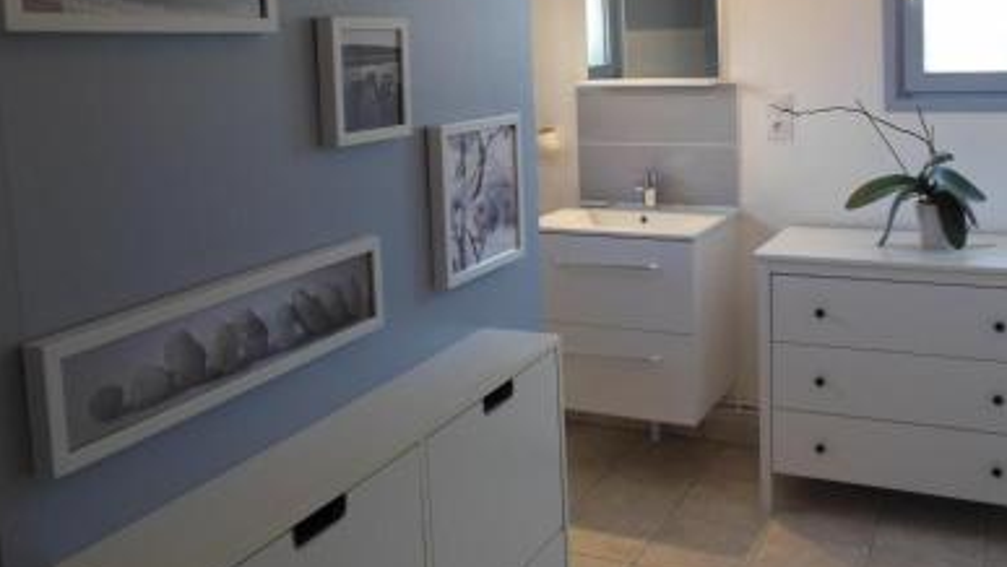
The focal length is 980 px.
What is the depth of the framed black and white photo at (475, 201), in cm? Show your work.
Edge pixels: (473, 118), (479, 277)
Actual size ≈ 33.0 cm
Size in pixels = sqrt((479 - 473)^2 + (277 - 118)^2) = 159 px
Depth = focal length * actual size / size in pixels = 980 * 33.0 / 159 = 203.4 cm
